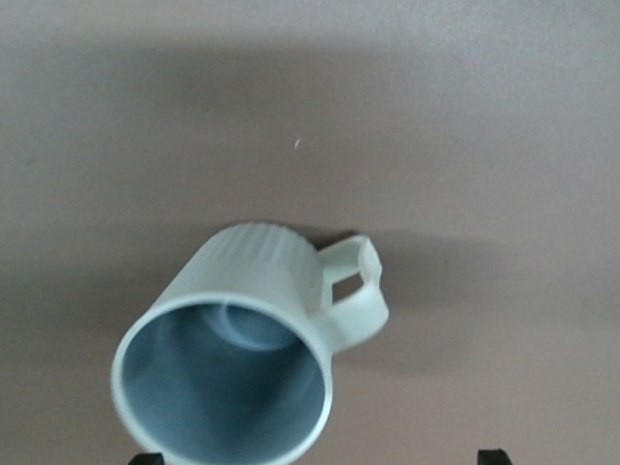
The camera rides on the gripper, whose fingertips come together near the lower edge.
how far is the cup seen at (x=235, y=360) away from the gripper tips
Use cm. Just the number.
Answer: 14.3
